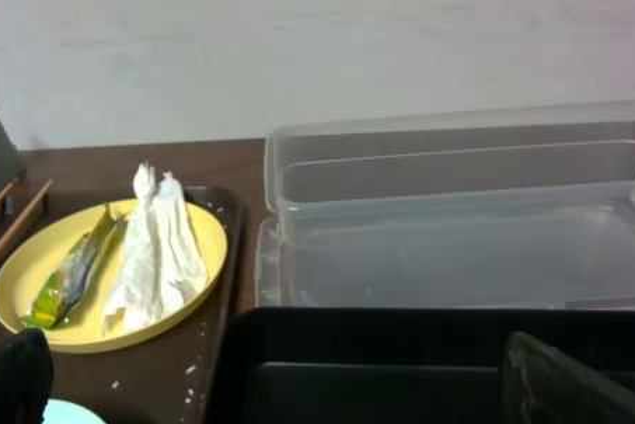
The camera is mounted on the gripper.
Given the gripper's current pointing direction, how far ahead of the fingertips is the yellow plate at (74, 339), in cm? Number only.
17.9
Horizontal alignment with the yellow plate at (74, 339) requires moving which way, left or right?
left
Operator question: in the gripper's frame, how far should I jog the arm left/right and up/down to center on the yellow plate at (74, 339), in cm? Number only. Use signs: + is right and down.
(-13.8, 14.8)
